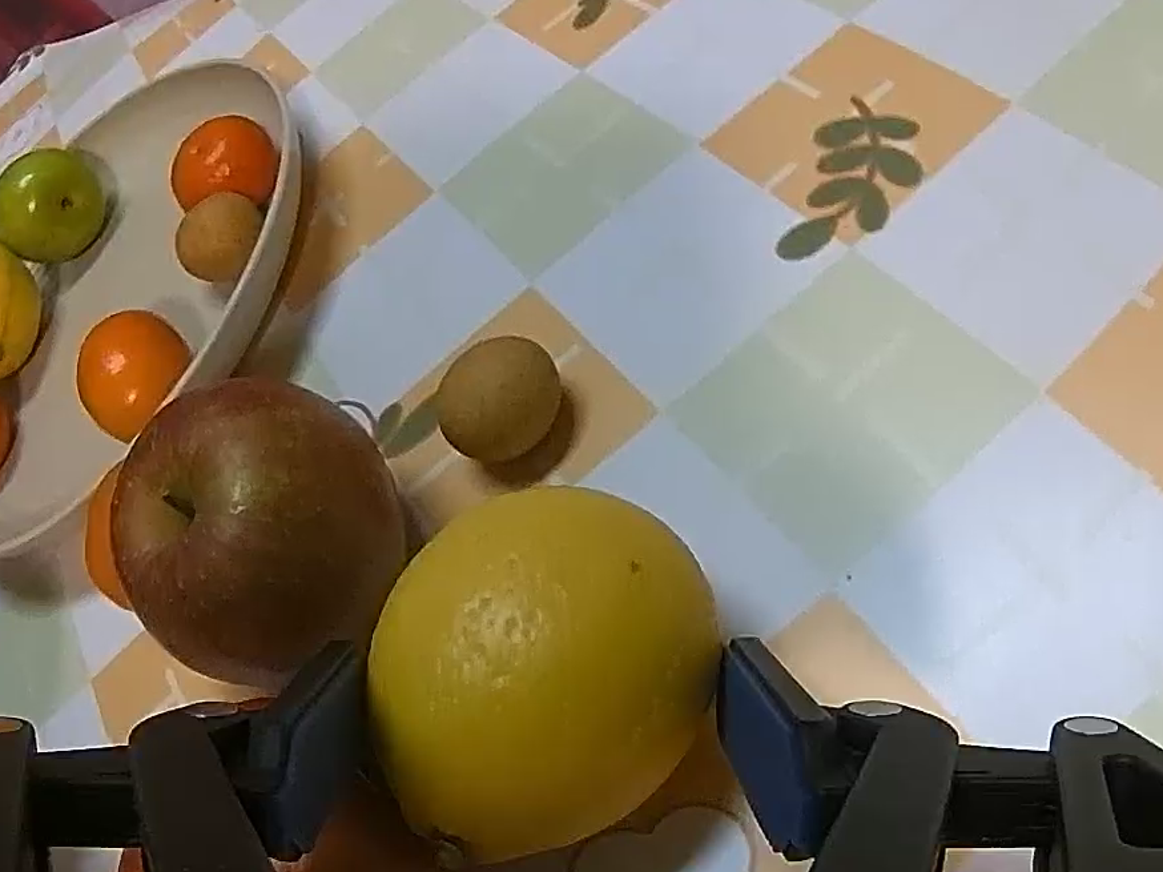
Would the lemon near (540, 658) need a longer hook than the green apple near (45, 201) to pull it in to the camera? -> No.
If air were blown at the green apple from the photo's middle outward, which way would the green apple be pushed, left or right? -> Left.
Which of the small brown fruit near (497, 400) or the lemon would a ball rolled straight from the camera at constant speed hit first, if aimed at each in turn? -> The lemon.
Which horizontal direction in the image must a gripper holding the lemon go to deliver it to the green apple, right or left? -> Left.
